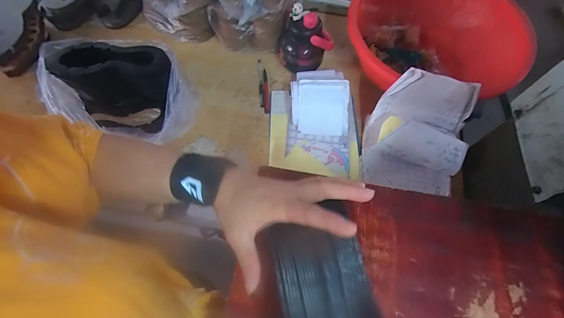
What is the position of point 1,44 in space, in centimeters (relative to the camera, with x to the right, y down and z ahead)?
(-64.8, -26.3, 65.6)

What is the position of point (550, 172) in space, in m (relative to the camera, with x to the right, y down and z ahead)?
(0.386, 0.020, 0.408)

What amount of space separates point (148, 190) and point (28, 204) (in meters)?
0.097

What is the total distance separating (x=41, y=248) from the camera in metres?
0.182

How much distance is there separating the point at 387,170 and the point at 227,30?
20.19 inches

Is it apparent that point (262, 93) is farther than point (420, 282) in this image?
Yes

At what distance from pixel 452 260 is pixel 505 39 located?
27.05 inches

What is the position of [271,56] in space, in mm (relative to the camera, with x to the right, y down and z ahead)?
(-28, -275, 761)

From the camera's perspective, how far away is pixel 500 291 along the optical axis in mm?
335

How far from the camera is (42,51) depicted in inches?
22.51

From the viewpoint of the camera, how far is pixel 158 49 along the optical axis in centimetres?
61.2

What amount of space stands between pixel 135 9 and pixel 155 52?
0.317 meters

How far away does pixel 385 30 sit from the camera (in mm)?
757

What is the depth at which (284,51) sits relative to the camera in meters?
0.700

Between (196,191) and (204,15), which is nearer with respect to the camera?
(196,191)

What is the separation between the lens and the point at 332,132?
0.650m

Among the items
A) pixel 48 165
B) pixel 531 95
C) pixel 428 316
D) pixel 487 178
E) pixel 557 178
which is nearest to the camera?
pixel 48 165

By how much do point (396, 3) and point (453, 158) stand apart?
46.9cm

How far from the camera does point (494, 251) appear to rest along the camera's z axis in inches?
13.97

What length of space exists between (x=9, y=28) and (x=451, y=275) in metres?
1.014

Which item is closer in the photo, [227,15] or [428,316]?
[428,316]

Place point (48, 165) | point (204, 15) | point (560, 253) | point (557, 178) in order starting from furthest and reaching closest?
point (204, 15) → point (557, 178) → point (560, 253) → point (48, 165)

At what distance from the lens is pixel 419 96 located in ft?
1.868
